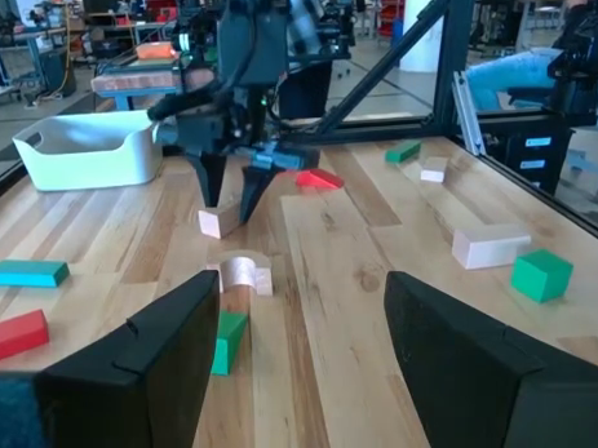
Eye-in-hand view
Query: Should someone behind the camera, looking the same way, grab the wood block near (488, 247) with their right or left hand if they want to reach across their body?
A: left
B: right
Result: A: left
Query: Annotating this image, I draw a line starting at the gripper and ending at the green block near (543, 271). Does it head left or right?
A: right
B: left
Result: A: right
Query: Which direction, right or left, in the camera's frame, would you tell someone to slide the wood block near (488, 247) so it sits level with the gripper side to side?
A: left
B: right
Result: A: left
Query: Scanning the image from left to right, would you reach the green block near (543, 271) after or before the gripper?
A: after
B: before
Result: A: after
